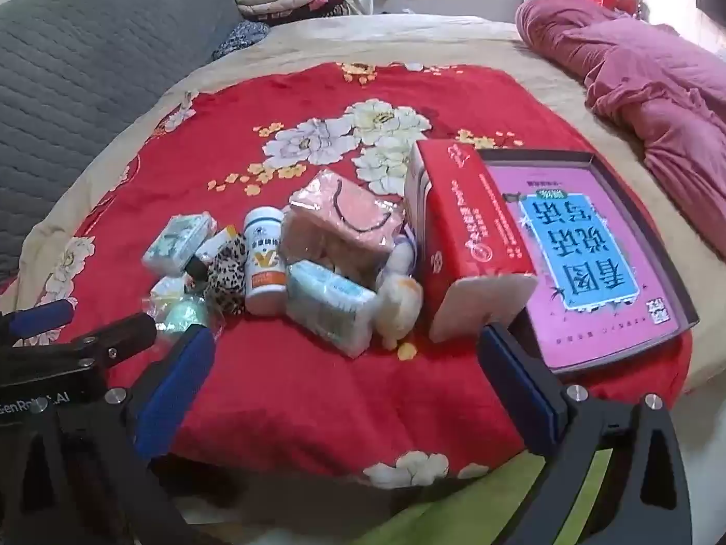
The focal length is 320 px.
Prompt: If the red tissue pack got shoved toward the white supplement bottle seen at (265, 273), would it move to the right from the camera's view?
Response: No.

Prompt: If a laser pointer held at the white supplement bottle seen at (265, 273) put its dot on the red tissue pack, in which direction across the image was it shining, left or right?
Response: Right.

